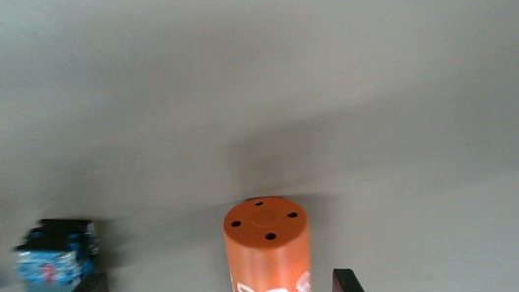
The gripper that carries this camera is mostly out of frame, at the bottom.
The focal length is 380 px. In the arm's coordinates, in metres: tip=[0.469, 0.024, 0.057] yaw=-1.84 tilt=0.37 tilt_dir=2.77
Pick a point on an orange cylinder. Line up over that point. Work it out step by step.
Orange cylinder: pixel (266, 229)
Going straight down, the gripper lands at: (232, 204)
Error right in the picture ≈ 0.019 m
Error up in the picture ≈ -0.004 m
Picture right, in the arm's axes = (cos(yaw), sin(yaw)) = (cos(-1.84), sin(-1.84)) = (-0.266, -0.964)
Picture up, in the arm's axes = (-sin(yaw), cos(yaw)) = (0.964, -0.266)
Move = error right · picture right + error up · picture up = 0.019 · (-0.266, -0.964) + (-0.004) · (0.964, -0.266) = (-0.009, -0.017) m
Goal = tip + move = (0.469, 0.024) + (-0.009, -0.017) = (0.460, 0.007) m
Distance to move = √((-0.009)² + (-0.017)²) = 0.019 m
Lined up before moving (within 0.02 m)? 0.019 < 0.02, so yes
